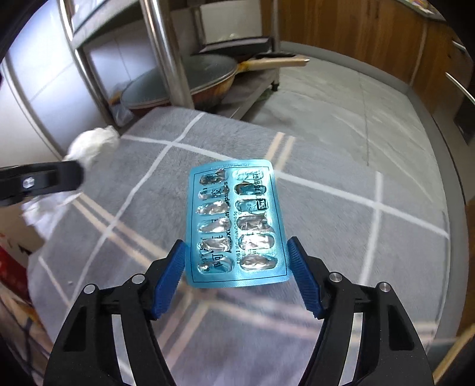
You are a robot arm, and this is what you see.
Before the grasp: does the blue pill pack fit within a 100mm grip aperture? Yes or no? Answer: yes
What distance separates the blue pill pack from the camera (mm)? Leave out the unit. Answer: 111
